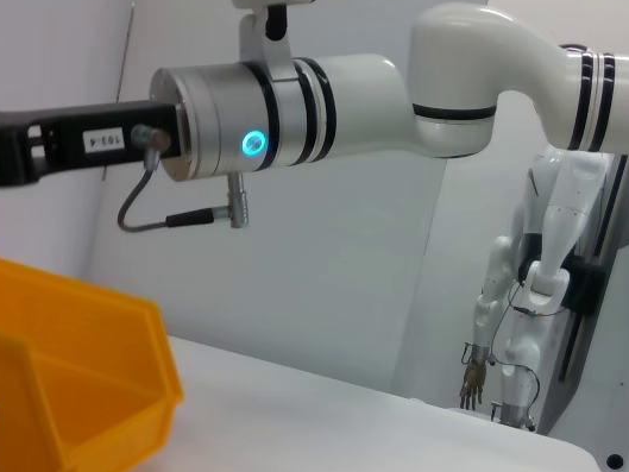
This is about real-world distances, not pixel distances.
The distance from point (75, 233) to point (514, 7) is 2.05 meters.
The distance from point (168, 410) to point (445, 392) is 2.24 meters.
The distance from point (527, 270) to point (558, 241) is 0.15 meters.
